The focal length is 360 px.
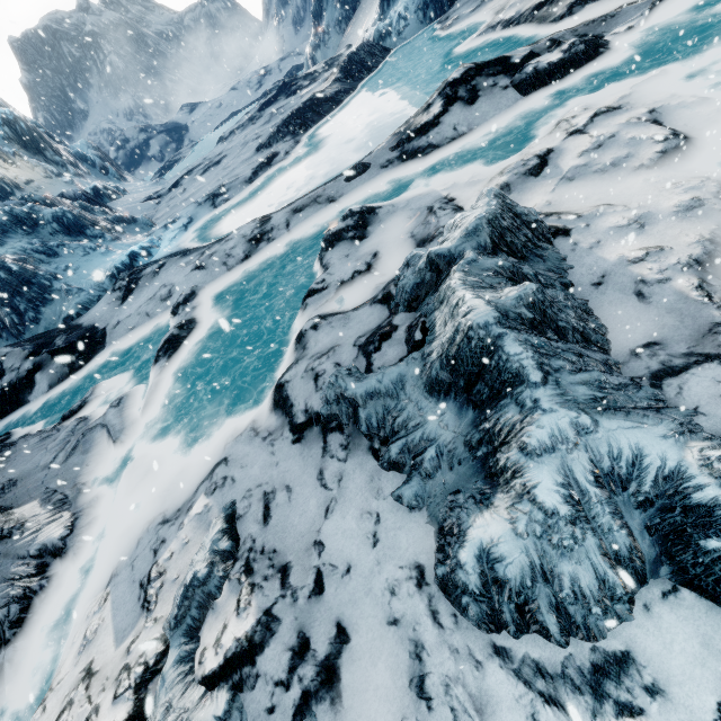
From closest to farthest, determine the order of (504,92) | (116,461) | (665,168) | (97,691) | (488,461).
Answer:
1. (488,461)
2. (97,691)
3. (665,168)
4. (116,461)
5. (504,92)

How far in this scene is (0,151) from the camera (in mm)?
25812

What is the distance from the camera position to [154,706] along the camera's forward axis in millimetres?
3162

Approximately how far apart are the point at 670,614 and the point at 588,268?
3.45 meters

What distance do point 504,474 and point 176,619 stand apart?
3.47 m

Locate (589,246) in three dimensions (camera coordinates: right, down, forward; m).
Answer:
(2.84, -1.41, 4.46)

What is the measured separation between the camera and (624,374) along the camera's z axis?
10.9 feet

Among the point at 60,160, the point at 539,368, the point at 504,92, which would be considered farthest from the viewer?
the point at 60,160

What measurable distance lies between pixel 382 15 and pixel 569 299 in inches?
1222

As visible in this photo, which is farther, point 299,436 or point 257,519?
point 299,436

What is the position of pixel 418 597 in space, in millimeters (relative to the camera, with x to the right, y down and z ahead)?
(474, 1939, 2947)

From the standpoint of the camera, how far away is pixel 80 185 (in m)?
28.5

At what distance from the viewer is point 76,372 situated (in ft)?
35.2

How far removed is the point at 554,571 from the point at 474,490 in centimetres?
78

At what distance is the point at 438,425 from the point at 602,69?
31.5 ft

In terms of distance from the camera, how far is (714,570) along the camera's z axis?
6.75 feet

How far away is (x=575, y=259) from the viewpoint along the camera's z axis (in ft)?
14.5

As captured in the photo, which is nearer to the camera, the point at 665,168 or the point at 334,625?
the point at 334,625

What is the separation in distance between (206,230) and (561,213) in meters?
14.2

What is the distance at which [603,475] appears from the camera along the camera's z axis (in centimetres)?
248

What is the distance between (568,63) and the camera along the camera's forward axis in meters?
8.25

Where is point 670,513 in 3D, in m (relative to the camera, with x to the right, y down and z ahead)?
(1.96, 0.97, 2.28)

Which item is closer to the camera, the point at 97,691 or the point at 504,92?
the point at 97,691
